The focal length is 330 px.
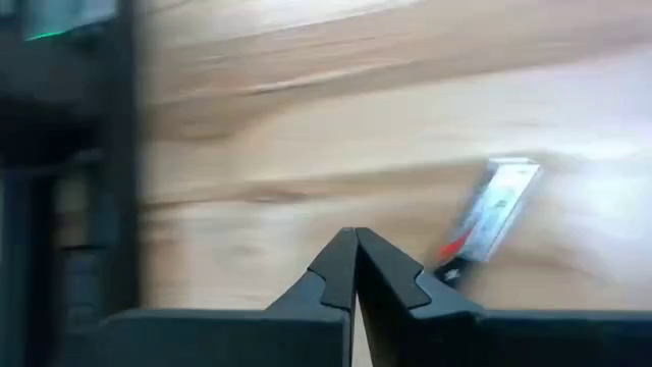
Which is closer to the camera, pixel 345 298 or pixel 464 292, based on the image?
pixel 345 298

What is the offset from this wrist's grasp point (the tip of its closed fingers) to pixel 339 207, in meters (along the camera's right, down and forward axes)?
(-0.005, -0.010, 0.035)

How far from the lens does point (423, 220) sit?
0.14m

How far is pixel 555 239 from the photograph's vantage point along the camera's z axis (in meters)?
0.12

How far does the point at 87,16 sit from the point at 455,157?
19.0cm

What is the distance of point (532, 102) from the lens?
13.1 centimetres

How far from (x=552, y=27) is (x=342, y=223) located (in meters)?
0.12

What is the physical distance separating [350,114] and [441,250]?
69 millimetres

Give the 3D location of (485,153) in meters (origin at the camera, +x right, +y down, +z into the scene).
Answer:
(0.064, -0.013, 0.134)

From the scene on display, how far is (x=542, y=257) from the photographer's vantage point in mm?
124

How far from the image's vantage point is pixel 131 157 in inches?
6.34

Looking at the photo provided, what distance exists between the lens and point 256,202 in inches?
6.02

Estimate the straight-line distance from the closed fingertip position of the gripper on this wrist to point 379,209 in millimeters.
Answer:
35

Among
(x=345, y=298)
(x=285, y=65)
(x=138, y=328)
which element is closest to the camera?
(x=138, y=328)

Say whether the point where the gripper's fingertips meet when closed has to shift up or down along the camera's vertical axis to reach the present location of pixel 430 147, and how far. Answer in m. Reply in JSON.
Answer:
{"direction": "up", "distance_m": 0.035}

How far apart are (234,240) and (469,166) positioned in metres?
0.11

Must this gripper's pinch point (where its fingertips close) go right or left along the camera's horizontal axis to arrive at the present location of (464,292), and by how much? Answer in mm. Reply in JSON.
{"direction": "right", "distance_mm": 44}

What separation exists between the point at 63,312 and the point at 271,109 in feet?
0.47

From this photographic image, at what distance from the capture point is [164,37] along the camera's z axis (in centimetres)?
16.9

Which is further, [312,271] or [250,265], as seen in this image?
[250,265]

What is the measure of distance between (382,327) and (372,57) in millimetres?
114

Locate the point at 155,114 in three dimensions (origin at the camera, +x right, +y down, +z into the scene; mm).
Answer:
(-88, -37, 167)

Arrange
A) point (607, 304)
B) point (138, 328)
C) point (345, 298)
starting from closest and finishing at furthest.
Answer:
point (138, 328) → point (345, 298) → point (607, 304)

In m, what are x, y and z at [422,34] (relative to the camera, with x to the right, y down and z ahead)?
(0.041, -0.066, 0.142)

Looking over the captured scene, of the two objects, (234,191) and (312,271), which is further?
(234,191)

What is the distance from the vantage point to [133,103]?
0.535 ft

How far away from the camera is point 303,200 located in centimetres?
14.8
